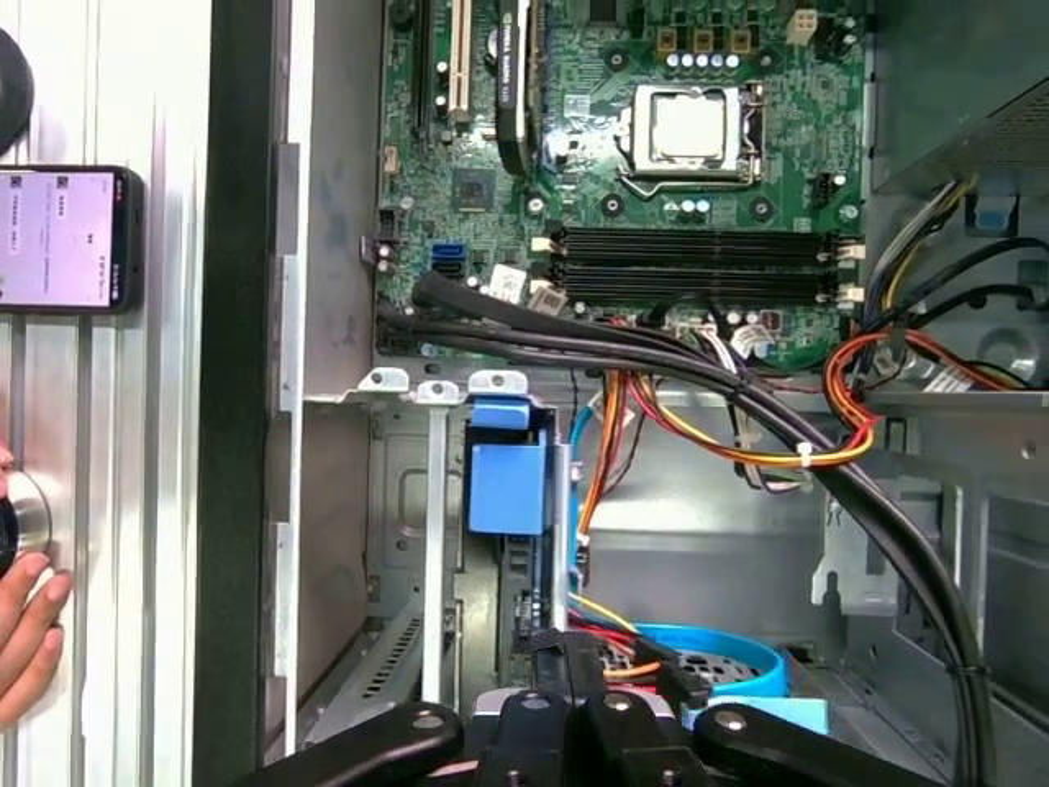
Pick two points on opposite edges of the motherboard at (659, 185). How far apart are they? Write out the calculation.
Physical size ≈ 24.5 cm
Endpoints: (381, 185), (862, 185)
Size in the image = 862 - 381 = 481 px
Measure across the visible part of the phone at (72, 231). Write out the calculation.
Physical size ≈ 7.9 cm
Endpoints: (72, 166), (72, 312)
Size in the image = 312 - 166 = 146 px
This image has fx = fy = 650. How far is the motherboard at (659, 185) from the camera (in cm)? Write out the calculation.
Depth = focal length × physical size / size in the image = 650 × 24.5 / 481 = 33.1 cm
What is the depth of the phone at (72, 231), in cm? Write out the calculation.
Depth = focal length × physical size / size in the image = 650 × 7.9 / 146 = 35.2 cm
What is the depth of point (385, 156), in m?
0.332
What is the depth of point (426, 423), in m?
0.347
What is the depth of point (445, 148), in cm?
33.2
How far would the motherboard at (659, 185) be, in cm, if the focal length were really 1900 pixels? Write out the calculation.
Depth = focal length × physical size / size in the image = 1900 × 24.5 / 481 = 96.8 cm
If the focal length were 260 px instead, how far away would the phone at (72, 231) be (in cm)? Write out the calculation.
Depth = focal length × physical size / size in the image = 260 × 7.9 / 146 = 14.1 cm
